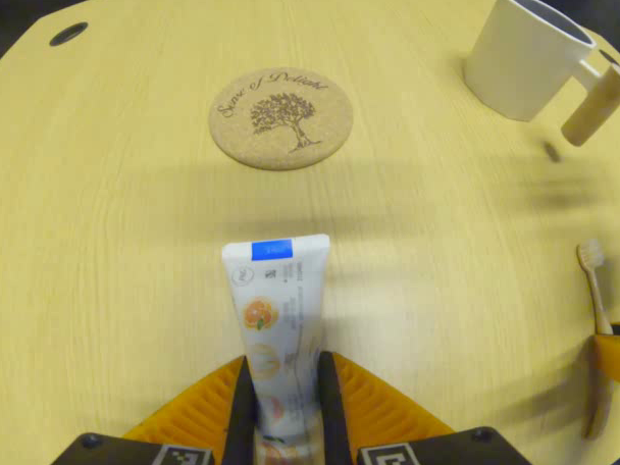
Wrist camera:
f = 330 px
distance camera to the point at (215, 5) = 9.9 inches.
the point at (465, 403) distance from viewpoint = 5.3 inches.
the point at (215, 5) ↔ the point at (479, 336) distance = 15.5 inches.
